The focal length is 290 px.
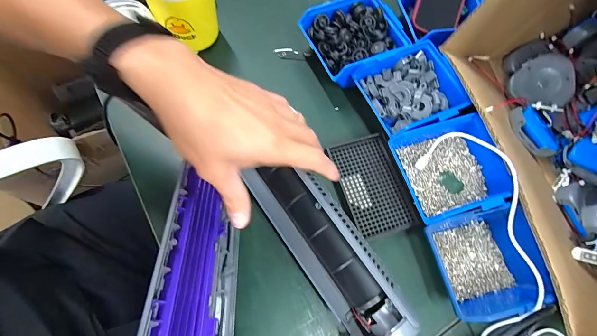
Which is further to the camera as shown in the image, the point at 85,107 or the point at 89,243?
the point at 85,107

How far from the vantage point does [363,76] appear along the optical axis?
0.436 metres

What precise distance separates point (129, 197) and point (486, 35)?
0.630 meters

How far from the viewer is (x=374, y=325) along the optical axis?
301 millimetres

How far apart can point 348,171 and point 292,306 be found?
18.5cm

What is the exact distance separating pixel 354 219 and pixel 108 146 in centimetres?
58.4

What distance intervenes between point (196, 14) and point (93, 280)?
1.311 ft

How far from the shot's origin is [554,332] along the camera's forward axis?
363 mm

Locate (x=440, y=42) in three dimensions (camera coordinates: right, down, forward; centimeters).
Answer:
(21.5, -19.1, 44.4)

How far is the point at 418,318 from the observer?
36.2 centimetres

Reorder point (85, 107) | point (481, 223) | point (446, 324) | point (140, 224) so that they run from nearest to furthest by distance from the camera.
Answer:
point (446, 324) → point (481, 223) → point (140, 224) → point (85, 107)

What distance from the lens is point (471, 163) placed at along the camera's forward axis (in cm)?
40.9

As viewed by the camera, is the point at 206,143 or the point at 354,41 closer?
the point at 206,143

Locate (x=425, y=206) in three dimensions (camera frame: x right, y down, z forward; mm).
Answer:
(166, 51, 384)

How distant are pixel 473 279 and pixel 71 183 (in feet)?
2.266

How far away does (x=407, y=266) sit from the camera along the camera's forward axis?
1.251 ft

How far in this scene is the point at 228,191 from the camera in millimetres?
262

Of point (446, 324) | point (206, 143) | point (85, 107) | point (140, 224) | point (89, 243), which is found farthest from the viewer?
point (85, 107)

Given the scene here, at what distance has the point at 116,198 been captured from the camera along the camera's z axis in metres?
0.511

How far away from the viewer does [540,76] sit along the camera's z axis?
0.422 meters

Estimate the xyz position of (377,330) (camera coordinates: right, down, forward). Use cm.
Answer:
(8.1, 16.6, 30.0)

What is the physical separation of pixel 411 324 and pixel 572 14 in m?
0.487

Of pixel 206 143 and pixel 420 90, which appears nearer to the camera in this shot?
pixel 206 143
